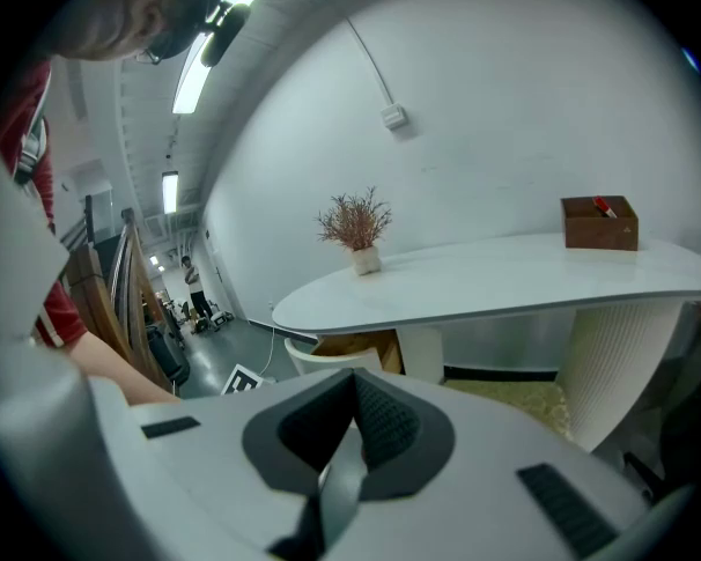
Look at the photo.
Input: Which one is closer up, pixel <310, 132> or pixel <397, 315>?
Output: Pixel <397, 315>, I think.
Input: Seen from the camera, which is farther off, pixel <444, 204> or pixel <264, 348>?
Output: Pixel <264, 348> is deeper.
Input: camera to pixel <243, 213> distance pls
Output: Roughly 1644 millimeters from the viewpoint.
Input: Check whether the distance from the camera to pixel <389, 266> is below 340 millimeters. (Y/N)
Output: N
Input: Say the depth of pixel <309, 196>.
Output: 1025 millimeters.
